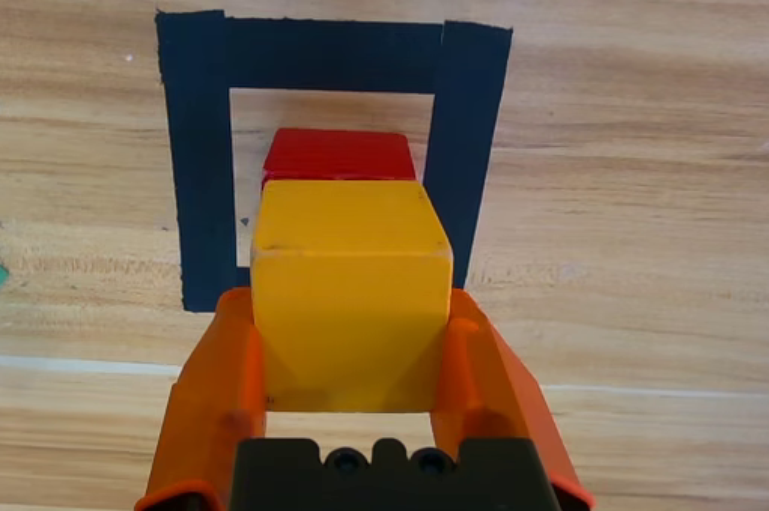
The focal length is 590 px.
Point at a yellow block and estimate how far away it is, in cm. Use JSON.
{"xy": [349, 256], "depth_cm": 11.7}
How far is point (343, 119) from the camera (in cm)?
18.3
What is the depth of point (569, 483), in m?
0.090
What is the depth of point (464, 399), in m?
0.107
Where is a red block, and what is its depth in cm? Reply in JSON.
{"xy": [303, 152], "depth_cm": 16.5}
